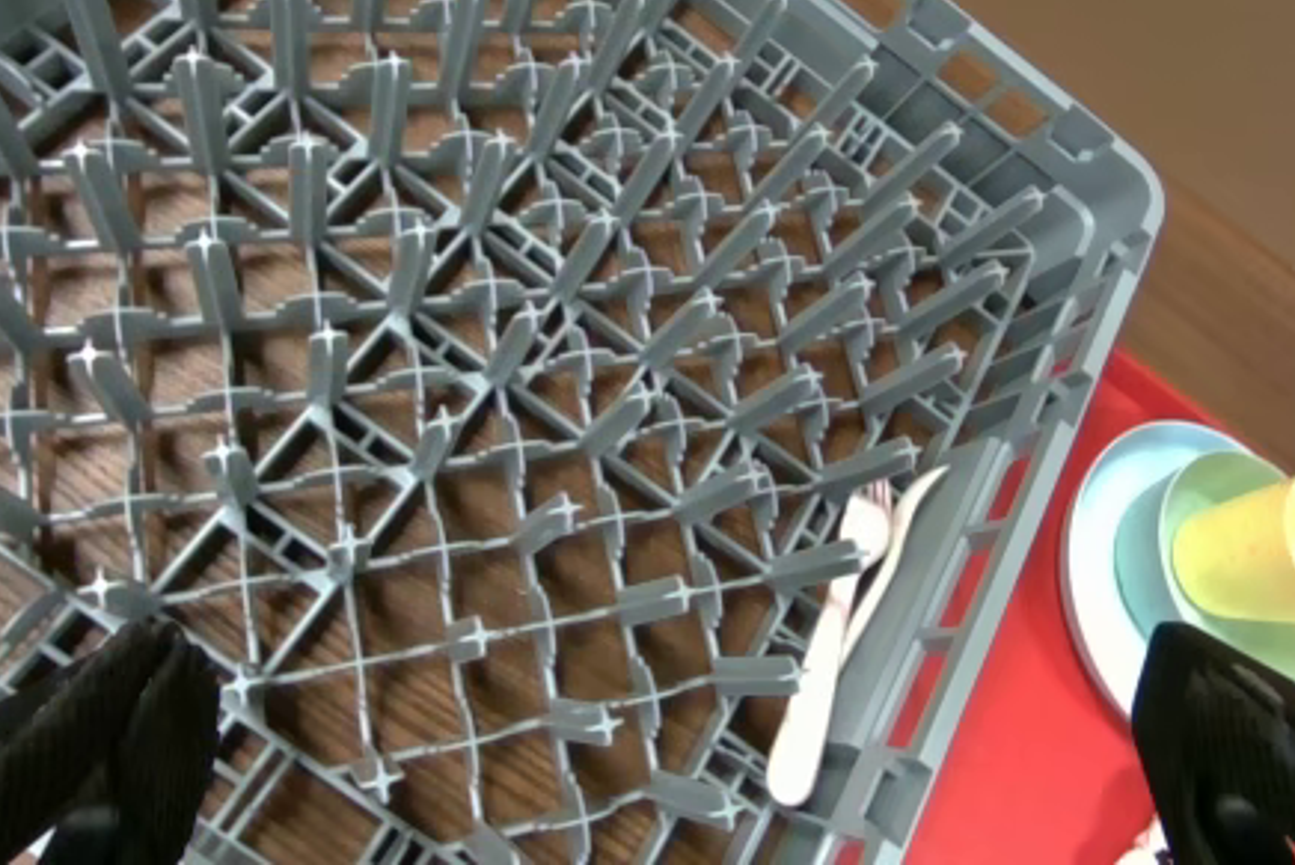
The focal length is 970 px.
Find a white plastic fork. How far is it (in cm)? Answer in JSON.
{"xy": [868, 506], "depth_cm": 45.0}
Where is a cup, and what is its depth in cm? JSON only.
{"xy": [1290, 551], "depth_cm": 44.8}
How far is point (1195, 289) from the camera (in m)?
0.62
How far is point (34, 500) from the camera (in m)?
0.37
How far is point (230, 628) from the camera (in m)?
0.37
